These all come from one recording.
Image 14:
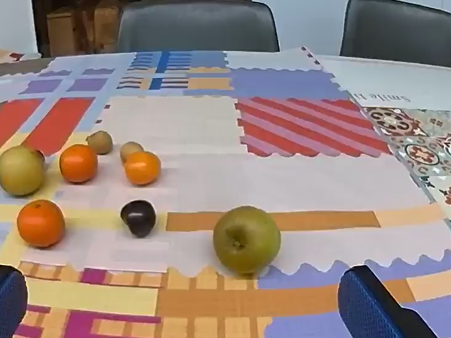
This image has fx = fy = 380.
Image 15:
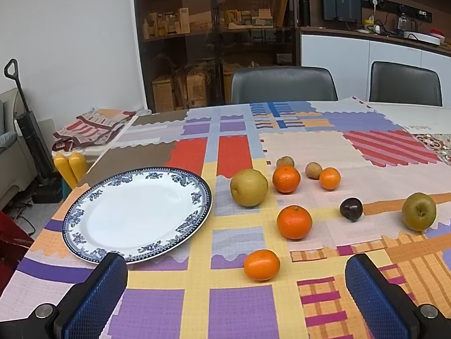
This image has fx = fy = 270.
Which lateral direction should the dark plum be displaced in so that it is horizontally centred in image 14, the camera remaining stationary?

Right

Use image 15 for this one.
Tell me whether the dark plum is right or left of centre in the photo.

Right

